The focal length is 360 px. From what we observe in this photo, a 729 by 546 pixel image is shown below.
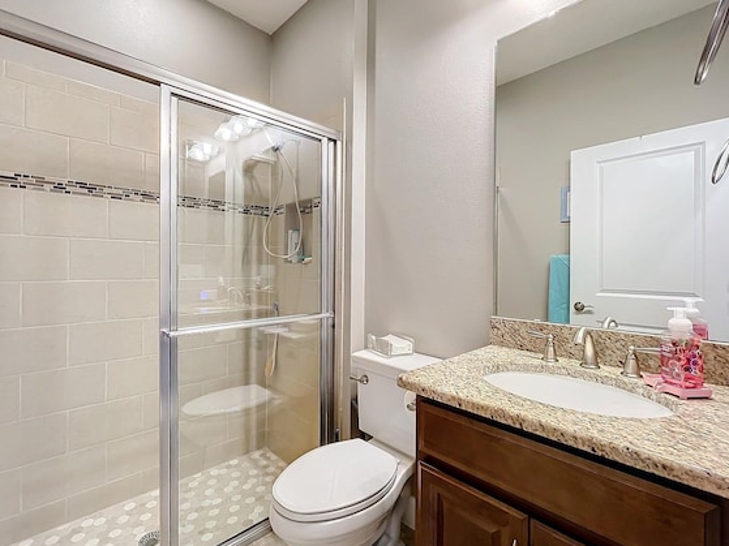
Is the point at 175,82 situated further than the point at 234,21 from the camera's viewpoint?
No

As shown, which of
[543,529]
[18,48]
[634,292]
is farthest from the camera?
[18,48]

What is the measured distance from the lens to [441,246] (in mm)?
1540

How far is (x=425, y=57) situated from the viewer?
5.14 ft

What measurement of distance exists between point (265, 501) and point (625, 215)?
194 cm

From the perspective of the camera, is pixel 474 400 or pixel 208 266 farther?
pixel 208 266

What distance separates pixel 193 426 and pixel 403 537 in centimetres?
104

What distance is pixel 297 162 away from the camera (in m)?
1.84

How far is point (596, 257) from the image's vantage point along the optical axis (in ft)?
3.79

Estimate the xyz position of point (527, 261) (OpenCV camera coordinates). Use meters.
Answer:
(0.59, -0.05, 1.29)

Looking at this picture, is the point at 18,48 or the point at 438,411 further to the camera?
the point at 18,48

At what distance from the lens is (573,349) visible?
45.7 inches

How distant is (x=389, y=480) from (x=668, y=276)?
1084 millimetres

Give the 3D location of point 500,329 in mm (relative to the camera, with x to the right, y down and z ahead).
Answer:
(509, 207, 1346)

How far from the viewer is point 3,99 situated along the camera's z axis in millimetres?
1494

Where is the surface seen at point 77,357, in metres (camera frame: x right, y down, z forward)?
(-1.35, 0.40, 1.71)

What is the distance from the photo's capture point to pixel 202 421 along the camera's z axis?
5.39 ft

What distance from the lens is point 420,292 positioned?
1.63 meters

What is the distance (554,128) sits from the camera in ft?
4.04

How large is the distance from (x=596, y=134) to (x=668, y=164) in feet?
0.73

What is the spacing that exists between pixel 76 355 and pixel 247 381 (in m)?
0.79

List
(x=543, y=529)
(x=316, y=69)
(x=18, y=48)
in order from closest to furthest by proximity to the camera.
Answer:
(x=543, y=529) → (x=18, y=48) → (x=316, y=69)

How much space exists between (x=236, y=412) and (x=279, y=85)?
2.01 metres
